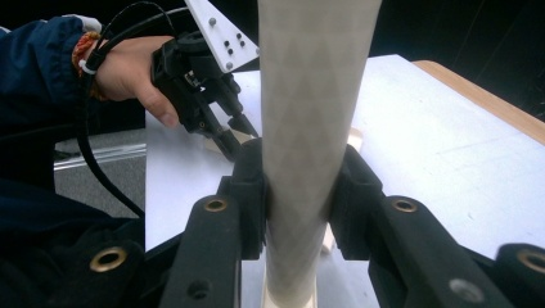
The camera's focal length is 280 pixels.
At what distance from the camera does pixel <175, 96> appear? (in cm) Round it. 26 centimeters
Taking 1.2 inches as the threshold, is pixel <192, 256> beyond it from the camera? yes
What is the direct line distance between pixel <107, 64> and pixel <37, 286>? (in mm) 212 millimeters
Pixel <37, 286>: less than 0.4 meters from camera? yes
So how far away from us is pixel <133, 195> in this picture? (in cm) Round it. 113 centimeters
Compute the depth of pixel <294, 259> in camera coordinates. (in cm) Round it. 10 centimeters
